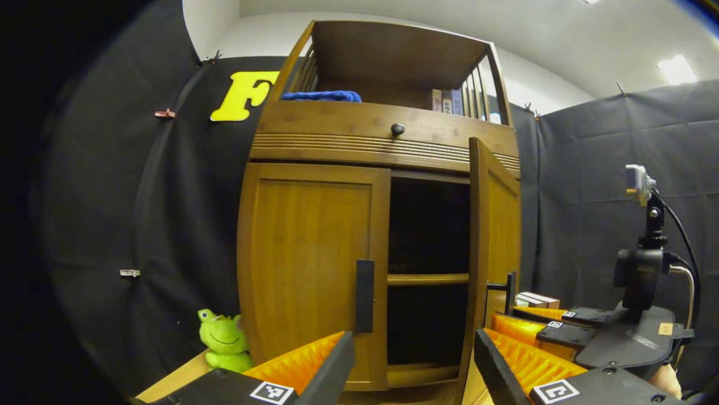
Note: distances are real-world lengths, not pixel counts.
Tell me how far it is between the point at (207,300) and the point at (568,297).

1.612 m.

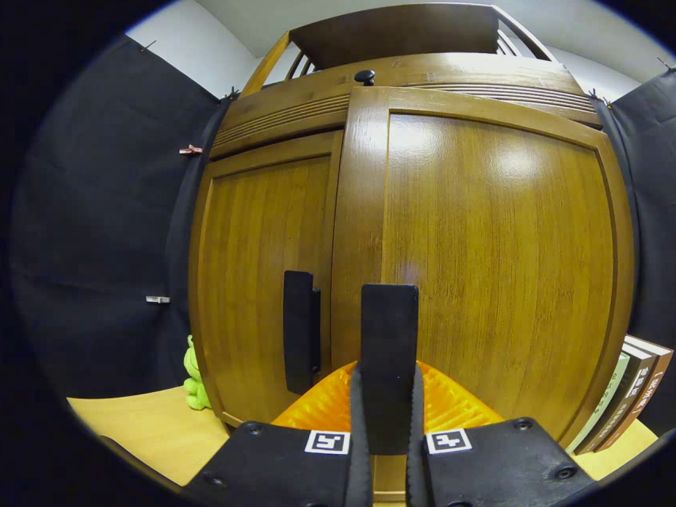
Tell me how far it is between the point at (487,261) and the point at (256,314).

0.259 m.

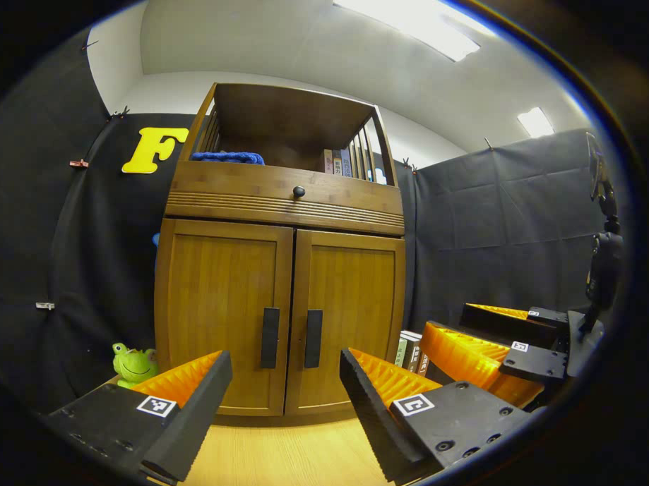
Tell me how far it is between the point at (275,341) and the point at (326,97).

0.879 m.

